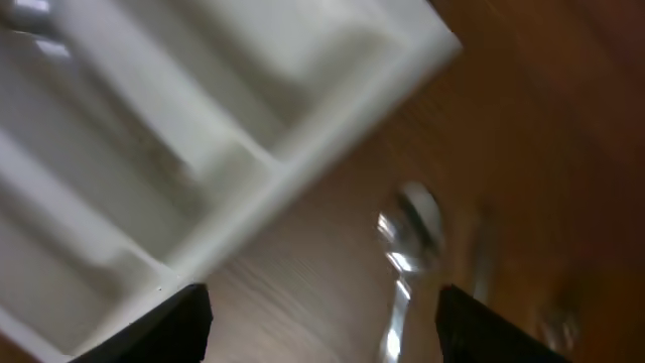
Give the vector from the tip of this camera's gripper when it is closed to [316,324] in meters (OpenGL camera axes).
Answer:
(-0.002, -0.087, -0.181)

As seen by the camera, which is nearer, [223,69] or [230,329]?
[223,69]

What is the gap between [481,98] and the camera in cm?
23.1

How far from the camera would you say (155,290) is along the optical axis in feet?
0.87

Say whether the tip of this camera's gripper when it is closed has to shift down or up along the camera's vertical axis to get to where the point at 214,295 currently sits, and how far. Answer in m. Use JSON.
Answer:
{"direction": "down", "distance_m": 0.061}

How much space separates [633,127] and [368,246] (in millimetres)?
211

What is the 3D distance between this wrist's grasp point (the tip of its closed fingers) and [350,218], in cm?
16.0

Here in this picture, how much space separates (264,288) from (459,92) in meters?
0.21

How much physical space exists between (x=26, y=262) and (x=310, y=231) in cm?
22.1

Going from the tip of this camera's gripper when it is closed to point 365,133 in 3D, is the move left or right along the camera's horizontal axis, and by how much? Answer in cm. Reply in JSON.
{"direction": "right", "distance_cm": 3.3}

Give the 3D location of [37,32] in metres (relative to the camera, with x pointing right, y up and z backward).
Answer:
(-0.189, 0.099, -0.218)

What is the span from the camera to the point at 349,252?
0.26 metres

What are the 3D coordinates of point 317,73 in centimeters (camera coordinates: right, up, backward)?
(-0.1, 7.4, -22.4)

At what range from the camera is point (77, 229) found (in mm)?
253

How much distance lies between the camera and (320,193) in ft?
0.81

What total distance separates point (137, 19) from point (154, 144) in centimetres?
8.4

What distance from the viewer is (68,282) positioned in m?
0.26

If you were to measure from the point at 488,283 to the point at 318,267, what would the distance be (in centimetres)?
14.0

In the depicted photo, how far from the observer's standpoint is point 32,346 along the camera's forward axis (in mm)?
258

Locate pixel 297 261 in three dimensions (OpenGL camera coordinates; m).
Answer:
(-0.017, -0.065, -0.262)

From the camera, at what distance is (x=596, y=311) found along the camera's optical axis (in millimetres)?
272

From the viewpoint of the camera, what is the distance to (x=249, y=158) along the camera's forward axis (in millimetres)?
241

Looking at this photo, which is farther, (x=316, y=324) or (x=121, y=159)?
(x=316, y=324)

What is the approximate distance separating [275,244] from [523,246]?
19.7 centimetres

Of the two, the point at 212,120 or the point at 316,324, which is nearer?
the point at 212,120
